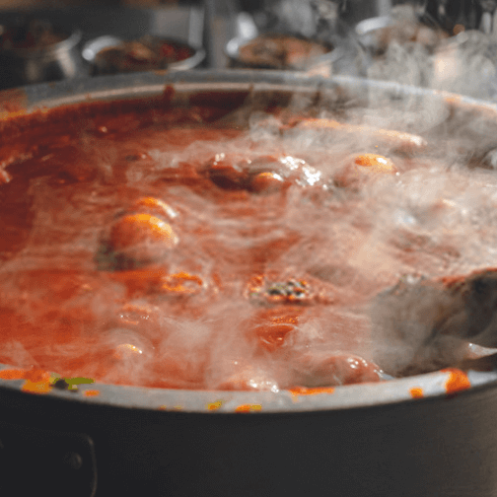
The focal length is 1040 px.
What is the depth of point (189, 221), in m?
0.593
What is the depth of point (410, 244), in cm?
56.7
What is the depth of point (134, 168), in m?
0.645
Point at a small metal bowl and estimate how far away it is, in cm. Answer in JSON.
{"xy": [140, 55], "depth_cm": 97.5}
